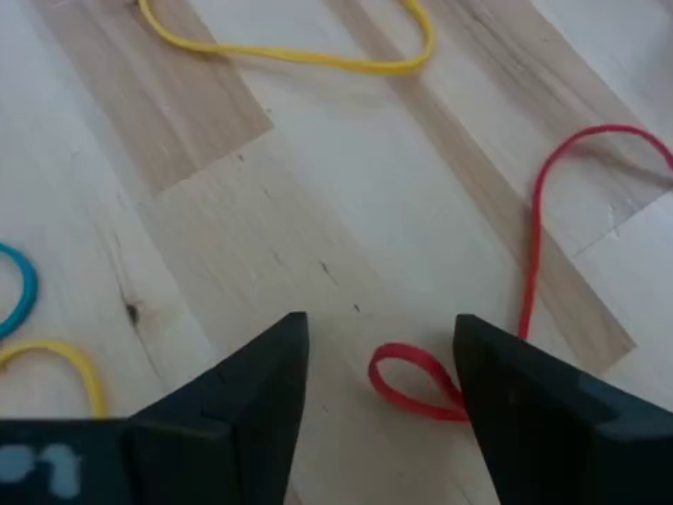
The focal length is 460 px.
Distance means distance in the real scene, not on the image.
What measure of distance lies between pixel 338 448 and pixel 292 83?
0.092m

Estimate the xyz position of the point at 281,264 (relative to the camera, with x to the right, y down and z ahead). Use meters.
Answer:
(-0.013, 0.003, 0.110)

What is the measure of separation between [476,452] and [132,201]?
0.331 ft

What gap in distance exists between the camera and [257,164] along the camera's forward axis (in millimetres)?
116

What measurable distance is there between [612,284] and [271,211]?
0.085m

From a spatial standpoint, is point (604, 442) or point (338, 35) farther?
point (338, 35)

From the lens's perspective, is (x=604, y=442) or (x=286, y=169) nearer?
(x=604, y=442)

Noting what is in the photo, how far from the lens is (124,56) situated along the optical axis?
4.84 inches

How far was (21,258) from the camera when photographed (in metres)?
0.109

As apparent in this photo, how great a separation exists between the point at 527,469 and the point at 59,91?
13.9 cm

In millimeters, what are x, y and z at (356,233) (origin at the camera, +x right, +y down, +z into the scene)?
(5, -5, 112)

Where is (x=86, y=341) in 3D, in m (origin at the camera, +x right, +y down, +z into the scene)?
(-0.058, 0.021, 0.105)

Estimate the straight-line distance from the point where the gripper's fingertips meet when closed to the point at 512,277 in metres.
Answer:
0.034

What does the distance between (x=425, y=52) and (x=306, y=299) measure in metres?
0.073

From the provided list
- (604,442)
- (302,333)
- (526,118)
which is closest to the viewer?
(604,442)

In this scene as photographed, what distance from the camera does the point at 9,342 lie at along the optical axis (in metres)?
0.105

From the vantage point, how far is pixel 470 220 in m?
0.113

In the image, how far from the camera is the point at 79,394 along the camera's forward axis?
0.103 metres

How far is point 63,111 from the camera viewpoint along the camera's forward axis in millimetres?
119

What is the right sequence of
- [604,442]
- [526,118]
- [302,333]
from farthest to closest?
1. [526,118]
2. [302,333]
3. [604,442]

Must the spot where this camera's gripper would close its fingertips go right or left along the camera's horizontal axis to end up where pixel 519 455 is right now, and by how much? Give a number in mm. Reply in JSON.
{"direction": "right", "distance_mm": 19}

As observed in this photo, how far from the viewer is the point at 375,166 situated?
11.6cm

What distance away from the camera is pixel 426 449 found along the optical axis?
100 mm

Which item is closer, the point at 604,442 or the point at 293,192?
the point at 604,442

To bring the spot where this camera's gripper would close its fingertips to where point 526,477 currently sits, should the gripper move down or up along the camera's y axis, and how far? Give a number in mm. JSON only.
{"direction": "down", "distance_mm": 17}

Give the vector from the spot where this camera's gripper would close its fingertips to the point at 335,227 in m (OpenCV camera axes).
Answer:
(-0.012, -0.026, 0.003)

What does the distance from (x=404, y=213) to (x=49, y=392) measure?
0.092m
